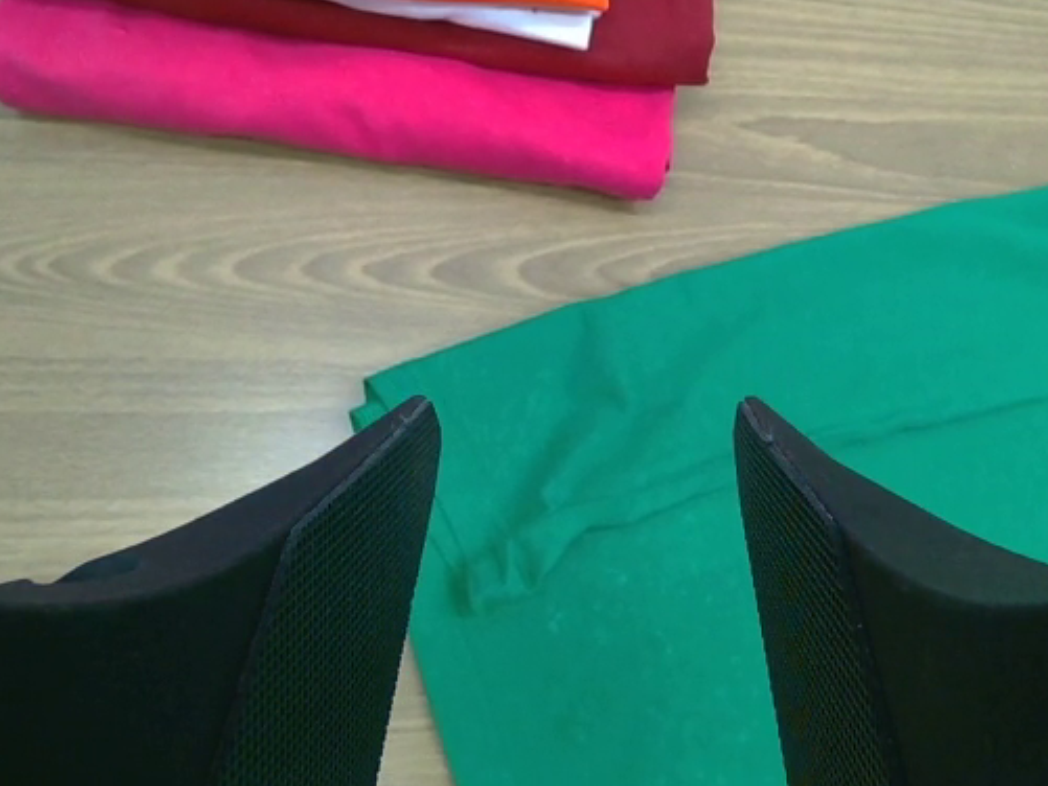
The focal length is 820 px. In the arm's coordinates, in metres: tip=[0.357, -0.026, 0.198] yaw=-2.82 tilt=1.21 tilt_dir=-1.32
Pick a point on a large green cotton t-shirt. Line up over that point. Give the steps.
Large green cotton t-shirt: at (1044, 360)
Where the gripper would land: (513, 507)
Offset right in the image ≈ 0.239 m
Offset up in the image ≈ 0.070 m
Image right, in the arm's axes = (cos(yaw), sin(yaw)) = (cos(-2.82), sin(-2.82)) = (-0.949, -0.316)
Image up, in the arm's axes = (-sin(yaw), cos(yaw)) = (0.316, -0.949)
Move = offset right × image right + offset up × image up = 0.239 × (-0.949, -0.316) + 0.070 × (0.316, -0.949) = (-0.205, -0.142) m
New position = tip + move = (0.357, -0.026) + (-0.205, -0.142) = (0.152, -0.168) m
Distance to move = √((-0.205)² + (-0.142)²) = 0.249 m
Already lined up (within 0.02 m)? 0.249 ≥ 0.02, so no
